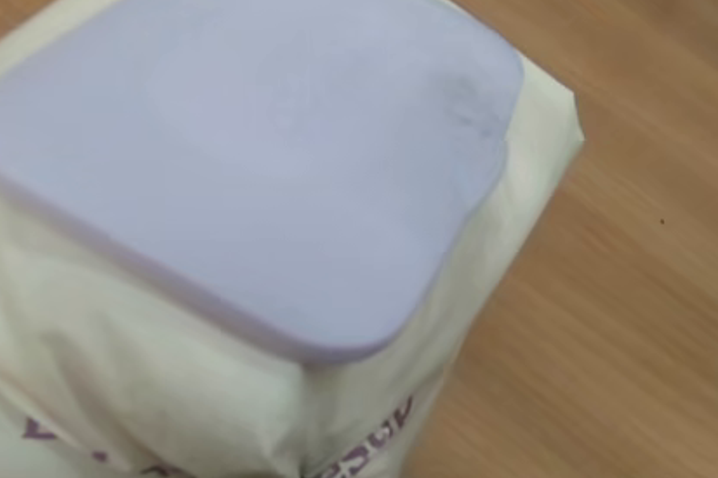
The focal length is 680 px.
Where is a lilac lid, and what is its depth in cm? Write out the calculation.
Location: (272, 131)
Edges: (93, 18), (454, 237)
Size in pixels = sqrt((454 - 93)^2 + (237 - 18)^2) = 422 px
Physical size: about 7.1 cm
Distance from the camera = focal length * physical size / size in pixels = 680 * 7.1 / 422 = 11.4 cm
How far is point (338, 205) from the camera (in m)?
0.11
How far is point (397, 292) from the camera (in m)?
0.11
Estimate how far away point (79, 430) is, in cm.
10.5
